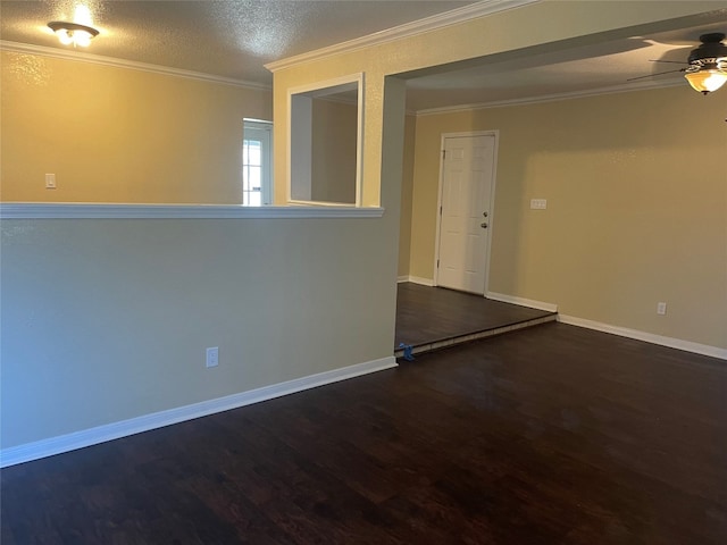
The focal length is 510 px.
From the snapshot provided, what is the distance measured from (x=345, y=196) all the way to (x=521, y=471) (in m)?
4.34

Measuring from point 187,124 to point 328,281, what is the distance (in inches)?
100

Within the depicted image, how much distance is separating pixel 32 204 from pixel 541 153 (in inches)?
195

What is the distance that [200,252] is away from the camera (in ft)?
9.75

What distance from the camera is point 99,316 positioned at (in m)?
2.68

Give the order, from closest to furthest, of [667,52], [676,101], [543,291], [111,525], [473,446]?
[111,525]
[473,446]
[667,52]
[676,101]
[543,291]

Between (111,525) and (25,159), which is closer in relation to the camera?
(111,525)

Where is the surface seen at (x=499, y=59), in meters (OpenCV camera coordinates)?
(0.83, -1.31, 3.10)

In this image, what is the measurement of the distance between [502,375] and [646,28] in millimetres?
2479

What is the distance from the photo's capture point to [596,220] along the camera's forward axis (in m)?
5.25

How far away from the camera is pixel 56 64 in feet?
14.0

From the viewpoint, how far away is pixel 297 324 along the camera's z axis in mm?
3469

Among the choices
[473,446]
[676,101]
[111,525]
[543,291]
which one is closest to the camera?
[111,525]

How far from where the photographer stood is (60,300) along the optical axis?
2.56 m

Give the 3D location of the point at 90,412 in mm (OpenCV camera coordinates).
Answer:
(-1464, 752, 2709)

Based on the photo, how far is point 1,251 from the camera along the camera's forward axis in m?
2.38

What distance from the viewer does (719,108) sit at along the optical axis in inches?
172

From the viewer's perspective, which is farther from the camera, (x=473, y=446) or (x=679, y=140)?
(x=679, y=140)

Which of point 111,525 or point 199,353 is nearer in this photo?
point 111,525

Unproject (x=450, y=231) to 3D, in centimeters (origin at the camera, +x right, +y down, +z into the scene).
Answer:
(115, -55, 668)

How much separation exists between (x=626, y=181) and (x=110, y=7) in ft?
15.2

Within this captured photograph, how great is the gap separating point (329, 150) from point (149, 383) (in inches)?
153

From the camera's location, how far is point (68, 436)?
2648mm
